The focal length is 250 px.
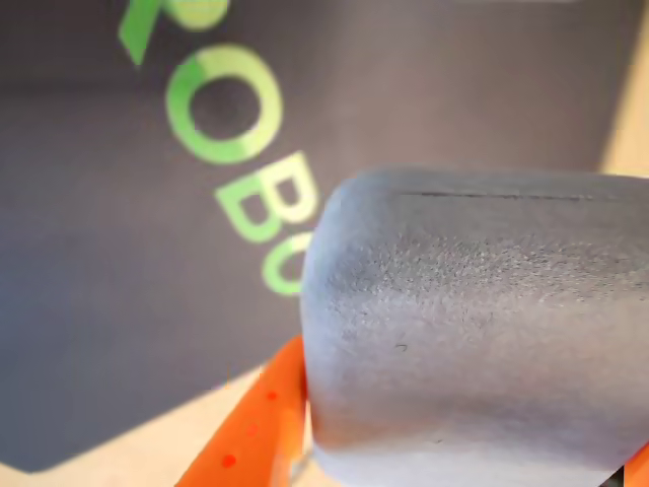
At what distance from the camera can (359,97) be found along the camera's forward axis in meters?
0.192

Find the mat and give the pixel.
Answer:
(91, 255)

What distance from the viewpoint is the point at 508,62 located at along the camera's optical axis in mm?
204

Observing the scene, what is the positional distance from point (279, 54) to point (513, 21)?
0.616ft

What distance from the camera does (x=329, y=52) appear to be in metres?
0.176

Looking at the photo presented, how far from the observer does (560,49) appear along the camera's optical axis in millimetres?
206

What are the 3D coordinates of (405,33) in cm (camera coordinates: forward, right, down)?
(18.2, 6.4, -15.3)

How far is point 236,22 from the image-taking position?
0.158 m

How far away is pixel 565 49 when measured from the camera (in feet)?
0.676

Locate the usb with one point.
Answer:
(478,324)

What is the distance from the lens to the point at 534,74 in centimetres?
21.2

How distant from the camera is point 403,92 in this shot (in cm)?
19.7

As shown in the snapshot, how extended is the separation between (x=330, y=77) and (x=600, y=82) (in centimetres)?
25.8

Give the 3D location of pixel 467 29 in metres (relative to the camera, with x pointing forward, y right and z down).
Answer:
(0.189, 0.116, -0.164)
